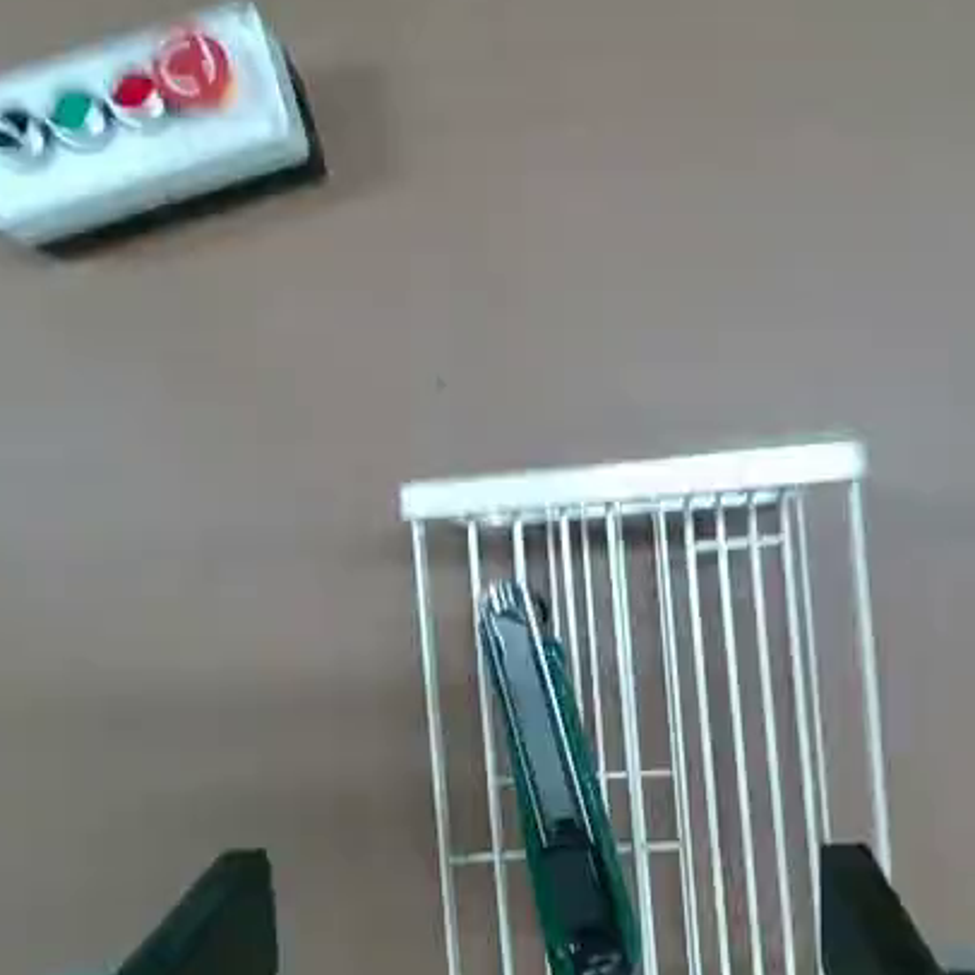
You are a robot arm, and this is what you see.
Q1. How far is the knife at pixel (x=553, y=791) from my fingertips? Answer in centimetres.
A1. I estimate 27.5 cm.

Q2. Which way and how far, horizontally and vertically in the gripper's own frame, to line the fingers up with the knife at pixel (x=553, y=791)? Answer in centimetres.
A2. Move 1.6 cm left and 9.7 cm down.

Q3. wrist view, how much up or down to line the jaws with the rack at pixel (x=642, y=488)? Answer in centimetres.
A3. Roughly 4.6 cm up.

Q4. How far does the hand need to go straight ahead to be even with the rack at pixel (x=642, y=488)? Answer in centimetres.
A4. Approximately 19.9 cm.

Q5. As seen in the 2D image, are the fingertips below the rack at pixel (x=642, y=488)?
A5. Yes.

